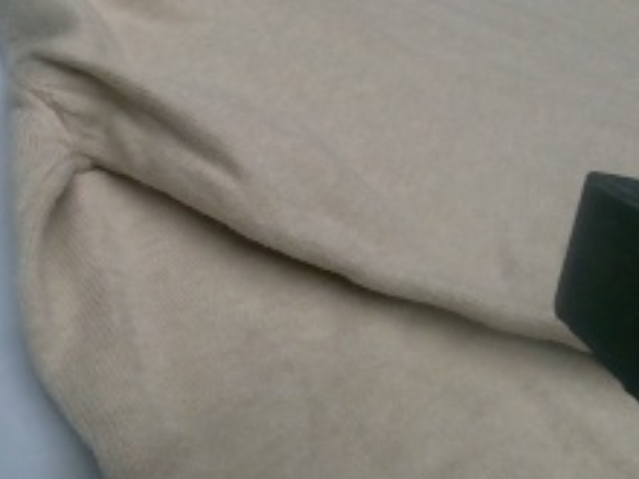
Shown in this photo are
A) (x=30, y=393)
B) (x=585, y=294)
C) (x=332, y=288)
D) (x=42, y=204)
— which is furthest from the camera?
(x=332, y=288)

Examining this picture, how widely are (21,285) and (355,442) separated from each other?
8.7cm

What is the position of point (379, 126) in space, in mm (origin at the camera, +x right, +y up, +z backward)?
(21, 42, -240)

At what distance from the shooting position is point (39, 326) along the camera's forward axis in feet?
0.46

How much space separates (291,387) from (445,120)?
143 mm

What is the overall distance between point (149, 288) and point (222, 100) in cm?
7.0

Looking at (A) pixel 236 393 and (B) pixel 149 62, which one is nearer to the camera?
(A) pixel 236 393

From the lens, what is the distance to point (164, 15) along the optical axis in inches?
10.17

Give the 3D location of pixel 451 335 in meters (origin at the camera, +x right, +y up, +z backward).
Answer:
(0.034, -0.026, -0.177)

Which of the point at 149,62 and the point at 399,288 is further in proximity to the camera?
the point at 149,62

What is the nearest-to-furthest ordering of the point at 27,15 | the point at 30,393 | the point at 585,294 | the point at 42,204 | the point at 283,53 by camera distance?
1. the point at 585,294
2. the point at 30,393
3. the point at 42,204
4. the point at 27,15
5. the point at 283,53

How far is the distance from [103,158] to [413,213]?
0.322ft

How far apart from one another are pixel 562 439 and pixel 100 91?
0.16 m

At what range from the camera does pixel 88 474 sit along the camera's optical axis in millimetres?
125

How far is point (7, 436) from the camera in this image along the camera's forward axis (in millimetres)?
126

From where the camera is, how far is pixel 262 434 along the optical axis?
0.14 metres

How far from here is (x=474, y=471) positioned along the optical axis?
14.9cm

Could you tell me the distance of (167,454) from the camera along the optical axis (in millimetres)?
129

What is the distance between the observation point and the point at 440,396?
162mm

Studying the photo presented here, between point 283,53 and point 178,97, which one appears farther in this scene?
point 283,53

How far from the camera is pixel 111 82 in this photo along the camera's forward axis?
18.4 cm

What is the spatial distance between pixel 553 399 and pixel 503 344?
1.8 centimetres

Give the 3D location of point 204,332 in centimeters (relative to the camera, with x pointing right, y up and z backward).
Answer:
(-2.9, -2.3, -15.6)
